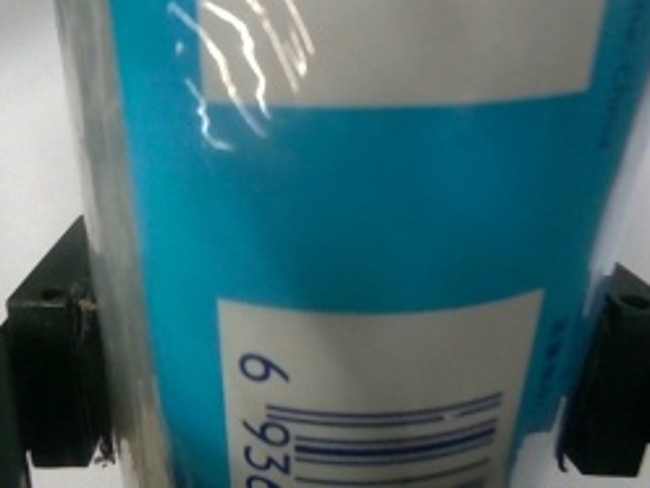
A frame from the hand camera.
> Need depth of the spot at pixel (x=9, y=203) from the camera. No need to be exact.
The depth of the spot at pixel (x=9, y=203) is 22 centimeters.
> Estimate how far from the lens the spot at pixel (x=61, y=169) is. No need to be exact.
In camera coordinates, the spot at pixel (x=61, y=169) has a depth of 22 centimeters.
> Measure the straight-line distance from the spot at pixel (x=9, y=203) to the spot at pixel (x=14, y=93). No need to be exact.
Measured point to point, the spot at pixel (x=9, y=203) and the spot at pixel (x=14, y=93) are 5 centimeters apart.
